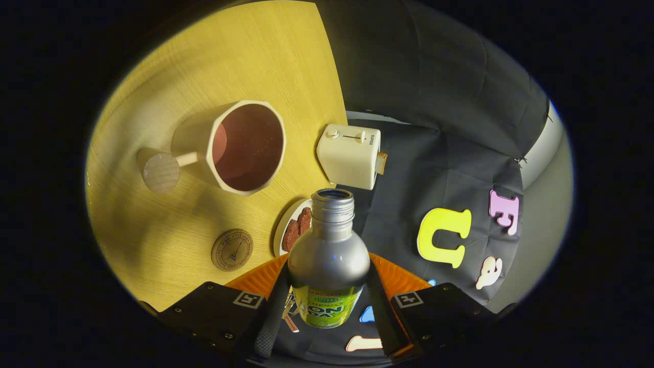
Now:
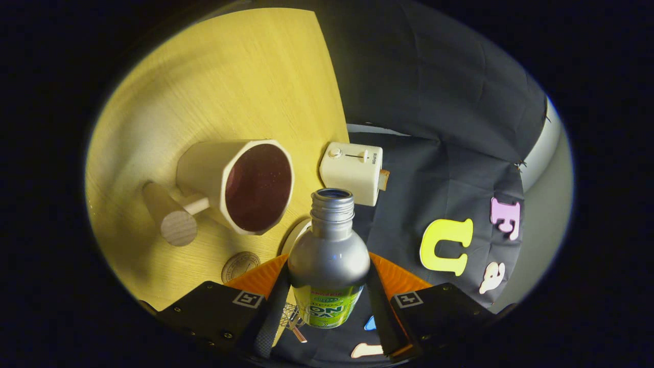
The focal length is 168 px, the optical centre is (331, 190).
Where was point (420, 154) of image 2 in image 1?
[419, 142]
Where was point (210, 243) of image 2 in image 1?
[200, 216]
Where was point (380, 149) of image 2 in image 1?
[378, 131]
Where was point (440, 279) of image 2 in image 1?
[437, 272]
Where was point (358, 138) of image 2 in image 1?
[357, 123]
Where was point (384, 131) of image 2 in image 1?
[384, 119]
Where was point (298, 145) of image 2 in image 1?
[295, 124]
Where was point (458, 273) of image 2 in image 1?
[455, 265]
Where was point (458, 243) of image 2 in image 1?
[456, 233]
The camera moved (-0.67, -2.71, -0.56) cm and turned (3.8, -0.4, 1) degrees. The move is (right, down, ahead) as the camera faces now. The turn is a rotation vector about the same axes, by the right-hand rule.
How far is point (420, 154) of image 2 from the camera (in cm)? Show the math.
Match in image 1: (419, 142)
Lens distortion: too large to triangulate
Depth: about 87.4 cm
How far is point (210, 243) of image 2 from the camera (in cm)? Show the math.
Match in image 1: (200, 216)
Lens distortion: too large to triangulate
Depth: about 16.7 cm
